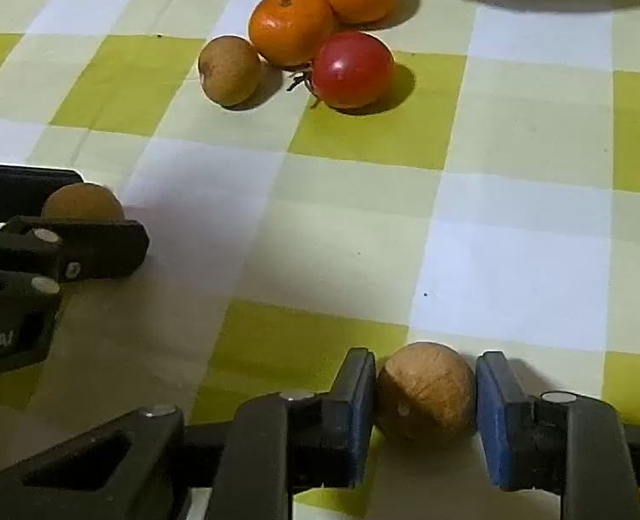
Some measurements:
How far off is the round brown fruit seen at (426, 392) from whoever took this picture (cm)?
approximately 13.5 centimeters
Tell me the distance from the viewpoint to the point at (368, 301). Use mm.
approximately 191 millimeters
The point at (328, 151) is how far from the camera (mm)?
approximately 222 millimeters
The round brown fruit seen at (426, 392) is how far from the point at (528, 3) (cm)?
approximately 18.3 centimeters
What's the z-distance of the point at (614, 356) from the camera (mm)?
approximately 165 millimeters
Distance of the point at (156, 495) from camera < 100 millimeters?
yep
